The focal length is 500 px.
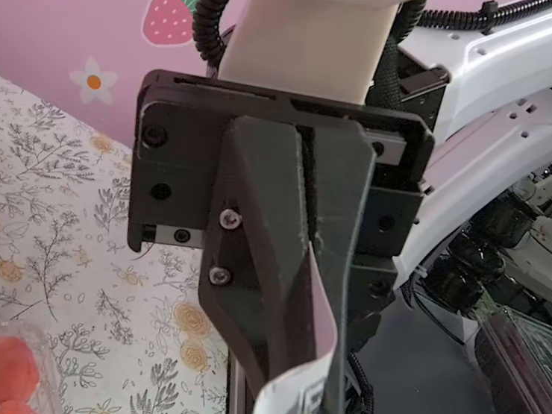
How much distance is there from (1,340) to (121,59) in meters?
0.415

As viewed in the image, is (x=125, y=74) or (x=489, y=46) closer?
(x=489, y=46)

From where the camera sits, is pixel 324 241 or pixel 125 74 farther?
pixel 125 74

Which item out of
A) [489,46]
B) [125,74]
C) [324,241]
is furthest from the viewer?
[125,74]

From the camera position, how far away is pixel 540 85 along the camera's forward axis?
0.342 meters

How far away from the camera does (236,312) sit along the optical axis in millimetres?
157

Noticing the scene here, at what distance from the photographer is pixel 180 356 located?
0.419 metres

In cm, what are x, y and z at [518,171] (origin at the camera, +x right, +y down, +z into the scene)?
(18.2, -2.5, 37.9)

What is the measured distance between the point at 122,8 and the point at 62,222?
11.02 inches

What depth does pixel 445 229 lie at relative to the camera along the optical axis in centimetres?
38.6

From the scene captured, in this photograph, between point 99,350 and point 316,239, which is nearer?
point 316,239

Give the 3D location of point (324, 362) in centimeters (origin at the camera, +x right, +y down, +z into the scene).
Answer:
(1.0, 3.0, 10.5)

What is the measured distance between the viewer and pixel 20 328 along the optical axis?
12.93 inches

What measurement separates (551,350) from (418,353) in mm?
171

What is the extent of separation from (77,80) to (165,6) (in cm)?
15.0

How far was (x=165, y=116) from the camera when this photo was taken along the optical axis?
5.74 inches

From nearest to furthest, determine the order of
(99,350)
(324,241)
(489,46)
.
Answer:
(324,241) → (489,46) → (99,350)

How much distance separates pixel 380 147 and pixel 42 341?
270mm

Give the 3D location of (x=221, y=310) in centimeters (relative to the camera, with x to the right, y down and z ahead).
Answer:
(-1.7, 3.0, 15.8)

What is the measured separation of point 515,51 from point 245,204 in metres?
0.254

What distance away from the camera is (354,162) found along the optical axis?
0.468 feet

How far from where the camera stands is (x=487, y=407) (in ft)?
2.050

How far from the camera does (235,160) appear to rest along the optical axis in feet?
0.453
